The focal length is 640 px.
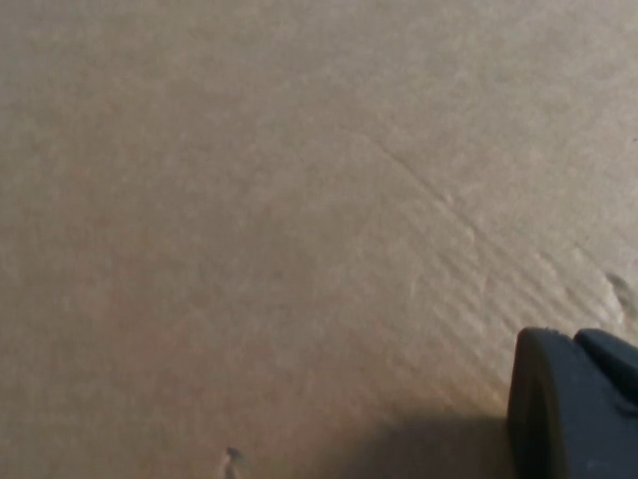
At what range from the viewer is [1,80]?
6.35 inches

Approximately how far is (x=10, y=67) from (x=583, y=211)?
5.70 inches

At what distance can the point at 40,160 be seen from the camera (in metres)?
0.148

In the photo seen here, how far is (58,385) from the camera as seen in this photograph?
0.118m

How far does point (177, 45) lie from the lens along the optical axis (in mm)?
174

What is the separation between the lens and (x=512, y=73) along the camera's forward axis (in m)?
0.178

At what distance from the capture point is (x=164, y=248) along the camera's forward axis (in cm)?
13.6

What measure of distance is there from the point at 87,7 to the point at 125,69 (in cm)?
2.7

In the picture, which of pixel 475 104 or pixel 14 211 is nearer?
pixel 14 211

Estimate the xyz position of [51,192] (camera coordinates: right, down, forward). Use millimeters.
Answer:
(-59, -10, 143)

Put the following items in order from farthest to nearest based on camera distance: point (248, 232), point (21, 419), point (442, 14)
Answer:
point (442, 14)
point (248, 232)
point (21, 419)

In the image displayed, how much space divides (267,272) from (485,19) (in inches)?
4.33

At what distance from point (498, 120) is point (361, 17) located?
2.03 inches

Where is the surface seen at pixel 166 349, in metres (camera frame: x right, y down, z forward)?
(-0.029, 0.021, 0.124)

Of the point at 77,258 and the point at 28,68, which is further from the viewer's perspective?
the point at 28,68

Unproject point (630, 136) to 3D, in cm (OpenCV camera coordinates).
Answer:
(8.0, -2.7, 16.7)

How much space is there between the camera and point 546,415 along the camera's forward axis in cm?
9.2

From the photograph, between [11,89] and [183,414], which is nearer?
[183,414]

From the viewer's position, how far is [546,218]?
0.149 metres

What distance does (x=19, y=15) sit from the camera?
0.576 ft

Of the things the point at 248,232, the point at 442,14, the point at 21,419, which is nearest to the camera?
the point at 21,419

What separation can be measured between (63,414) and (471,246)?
0.291ft

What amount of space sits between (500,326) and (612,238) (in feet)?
0.124
